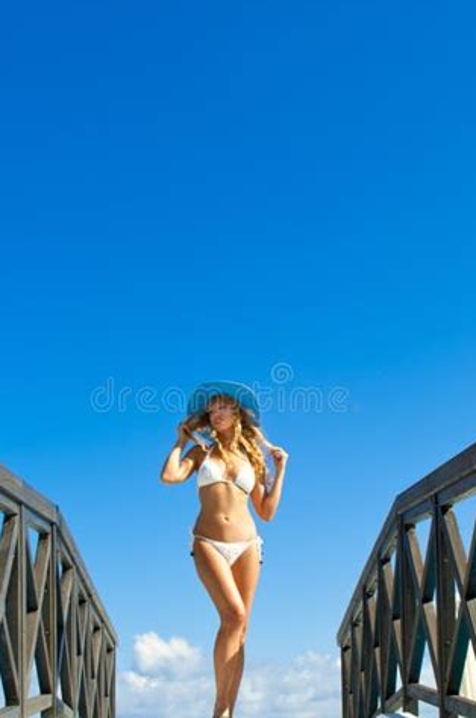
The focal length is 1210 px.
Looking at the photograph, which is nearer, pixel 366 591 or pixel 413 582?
pixel 413 582

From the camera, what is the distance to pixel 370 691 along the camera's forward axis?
8.39 meters

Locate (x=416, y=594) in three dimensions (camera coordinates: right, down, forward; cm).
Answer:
(91, 120, 617)

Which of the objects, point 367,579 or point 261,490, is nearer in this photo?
point 261,490

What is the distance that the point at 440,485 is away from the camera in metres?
5.27

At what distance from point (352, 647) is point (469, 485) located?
5.64 m

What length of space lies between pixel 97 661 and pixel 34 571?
388cm

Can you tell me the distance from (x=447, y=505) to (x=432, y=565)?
0.46 meters

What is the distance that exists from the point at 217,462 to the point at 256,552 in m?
0.51

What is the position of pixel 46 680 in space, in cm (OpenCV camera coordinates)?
(-105, 176, 657)

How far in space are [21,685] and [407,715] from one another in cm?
198

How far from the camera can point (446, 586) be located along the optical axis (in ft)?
18.1

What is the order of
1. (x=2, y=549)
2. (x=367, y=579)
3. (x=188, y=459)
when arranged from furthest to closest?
(x=367, y=579) > (x=188, y=459) > (x=2, y=549)

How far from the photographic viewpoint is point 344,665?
1126 cm

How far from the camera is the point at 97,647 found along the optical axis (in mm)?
10006

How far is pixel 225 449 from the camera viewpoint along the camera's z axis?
648 centimetres

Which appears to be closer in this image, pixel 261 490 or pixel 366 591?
pixel 261 490

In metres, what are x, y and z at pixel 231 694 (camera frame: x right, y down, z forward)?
(-0.04, 1.75, 6.28)

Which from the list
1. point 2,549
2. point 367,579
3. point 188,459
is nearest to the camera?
point 2,549

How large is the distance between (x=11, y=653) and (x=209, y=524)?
4.49ft

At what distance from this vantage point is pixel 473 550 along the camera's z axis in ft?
15.2

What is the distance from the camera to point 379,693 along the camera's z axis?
7.91 meters

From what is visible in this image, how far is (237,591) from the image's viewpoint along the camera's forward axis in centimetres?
627
